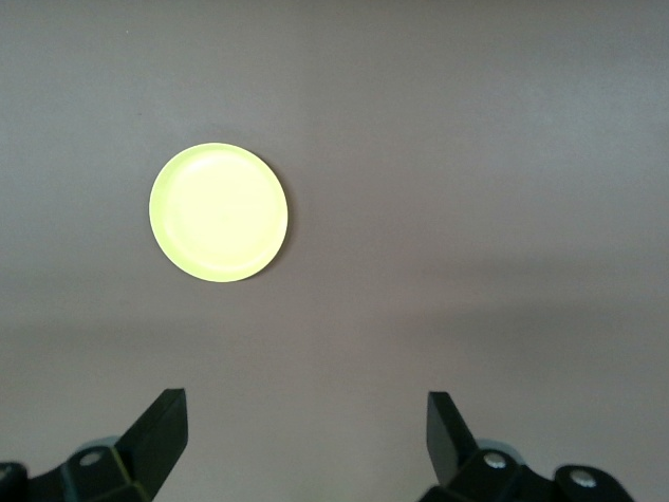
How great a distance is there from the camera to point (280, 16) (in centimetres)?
51.8

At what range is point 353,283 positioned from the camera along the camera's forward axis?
56.7 centimetres

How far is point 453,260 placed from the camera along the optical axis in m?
0.557

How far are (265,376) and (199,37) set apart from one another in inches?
18.39

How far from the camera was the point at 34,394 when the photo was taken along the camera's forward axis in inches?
23.96

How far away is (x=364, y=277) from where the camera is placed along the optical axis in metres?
0.565

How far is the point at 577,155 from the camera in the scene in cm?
53.2

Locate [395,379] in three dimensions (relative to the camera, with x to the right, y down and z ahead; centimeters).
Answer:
(8.8, 18.5, 58.4)

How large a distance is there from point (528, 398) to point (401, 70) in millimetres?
491

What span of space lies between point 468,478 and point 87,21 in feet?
2.149

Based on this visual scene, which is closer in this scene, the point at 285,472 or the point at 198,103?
the point at 198,103

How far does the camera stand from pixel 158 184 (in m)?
0.544

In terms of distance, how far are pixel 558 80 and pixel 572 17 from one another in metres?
0.076

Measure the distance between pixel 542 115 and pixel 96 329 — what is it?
0.682 meters

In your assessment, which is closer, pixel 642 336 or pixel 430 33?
pixel 430 33

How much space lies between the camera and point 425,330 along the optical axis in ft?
1.876

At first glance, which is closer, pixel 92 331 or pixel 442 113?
pixel 442 113

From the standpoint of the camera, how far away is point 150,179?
556mm

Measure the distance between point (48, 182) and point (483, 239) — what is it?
23.62 inches

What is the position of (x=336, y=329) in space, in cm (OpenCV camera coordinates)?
(0.3, 11.0, 57.6)

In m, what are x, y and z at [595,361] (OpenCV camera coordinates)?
(0.371, 0.158, 0.572)
